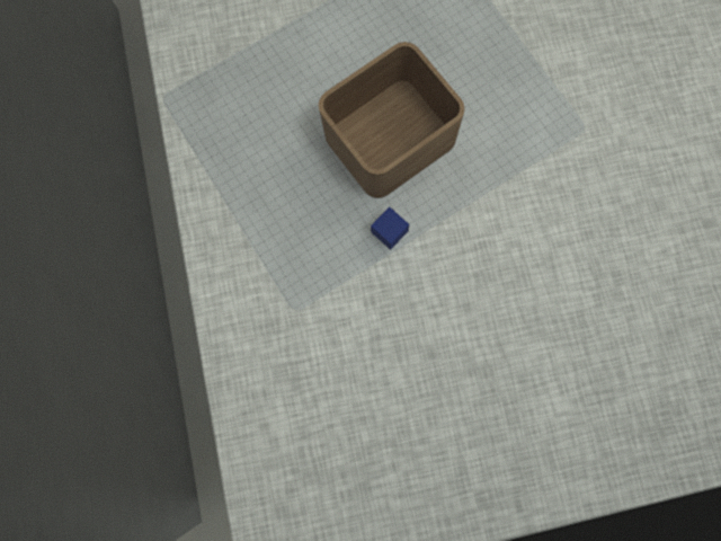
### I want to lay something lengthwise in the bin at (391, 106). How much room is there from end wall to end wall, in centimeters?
11

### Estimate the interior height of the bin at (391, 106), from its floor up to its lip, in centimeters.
7

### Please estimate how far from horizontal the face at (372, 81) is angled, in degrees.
90

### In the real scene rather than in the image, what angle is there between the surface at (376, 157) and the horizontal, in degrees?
0

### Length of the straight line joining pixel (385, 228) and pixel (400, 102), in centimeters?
15

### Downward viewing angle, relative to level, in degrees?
78

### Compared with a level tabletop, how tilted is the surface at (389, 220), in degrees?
0

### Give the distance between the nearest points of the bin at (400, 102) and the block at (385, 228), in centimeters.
2

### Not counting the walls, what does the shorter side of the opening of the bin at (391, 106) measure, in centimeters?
9

